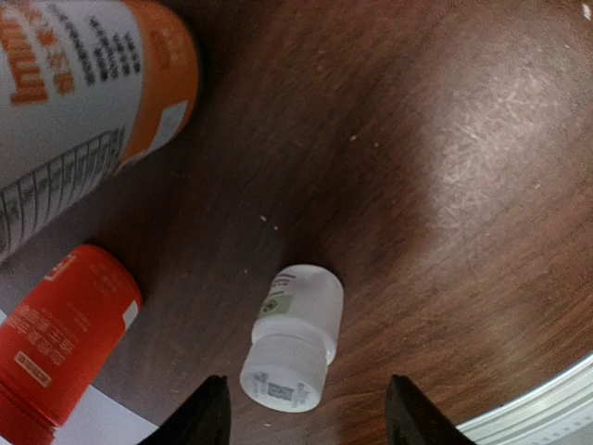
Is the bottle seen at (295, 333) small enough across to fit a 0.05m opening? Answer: Yep
